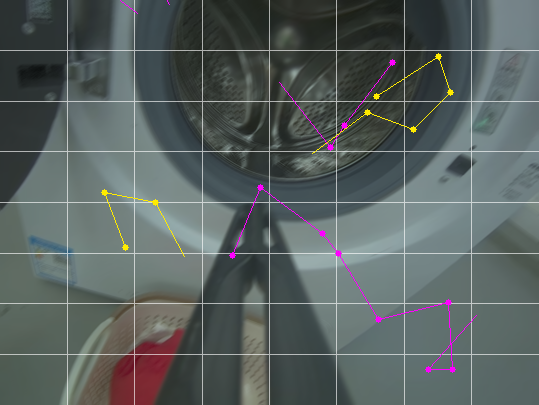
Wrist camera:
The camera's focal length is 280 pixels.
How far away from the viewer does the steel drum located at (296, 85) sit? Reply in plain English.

That's 25.9 in.

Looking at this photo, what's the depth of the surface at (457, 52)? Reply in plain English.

I'd say 10.0 in.

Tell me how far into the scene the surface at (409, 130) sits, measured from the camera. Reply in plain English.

The surface at (409, 130) sits about 13.2 in away.

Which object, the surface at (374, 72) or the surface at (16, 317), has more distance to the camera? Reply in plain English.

Probably the surface at (374, 72).

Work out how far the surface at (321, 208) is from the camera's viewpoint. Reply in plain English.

Roughly 14.7 in from the viewpoint.

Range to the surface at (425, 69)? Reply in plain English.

Somewhere near 12.1 in.

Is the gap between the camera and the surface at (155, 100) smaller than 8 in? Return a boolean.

false

